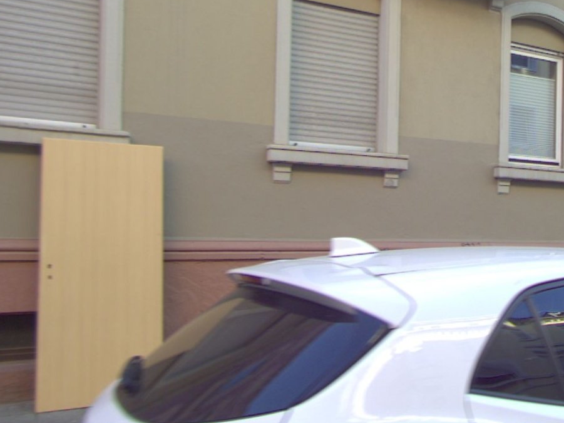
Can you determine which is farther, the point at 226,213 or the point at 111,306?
the point at 226,213

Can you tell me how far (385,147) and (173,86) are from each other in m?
2.07

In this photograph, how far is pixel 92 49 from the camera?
5523 mm

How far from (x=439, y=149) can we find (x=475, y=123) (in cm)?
56

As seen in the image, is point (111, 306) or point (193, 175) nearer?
point (111, 306)

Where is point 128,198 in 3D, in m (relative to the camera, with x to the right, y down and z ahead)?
(-1.18, -0.10, 5.27)

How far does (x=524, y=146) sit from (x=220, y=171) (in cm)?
373

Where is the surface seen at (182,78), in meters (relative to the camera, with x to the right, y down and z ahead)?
(-0.82, -1.09, 5.58)

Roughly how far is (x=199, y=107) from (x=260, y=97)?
55 cm

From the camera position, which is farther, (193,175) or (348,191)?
(348,191)

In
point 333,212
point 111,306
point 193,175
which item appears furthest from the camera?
point 333,212

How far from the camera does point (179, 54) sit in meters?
5.58

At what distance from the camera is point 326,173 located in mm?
5978

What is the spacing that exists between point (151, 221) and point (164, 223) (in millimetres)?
219

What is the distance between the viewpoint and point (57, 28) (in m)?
5.44

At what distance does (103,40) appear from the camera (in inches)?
212

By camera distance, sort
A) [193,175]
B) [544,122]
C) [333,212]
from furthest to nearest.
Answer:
[544,122] > [333,212] > [193,175]

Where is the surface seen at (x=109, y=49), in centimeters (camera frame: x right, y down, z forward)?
(-135, -126, 539)

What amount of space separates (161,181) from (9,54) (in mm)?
1437

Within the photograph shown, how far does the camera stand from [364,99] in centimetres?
632

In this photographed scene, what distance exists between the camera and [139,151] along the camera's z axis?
5336mm

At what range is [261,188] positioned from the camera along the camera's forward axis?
5.81 m

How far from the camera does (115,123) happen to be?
17.7ft
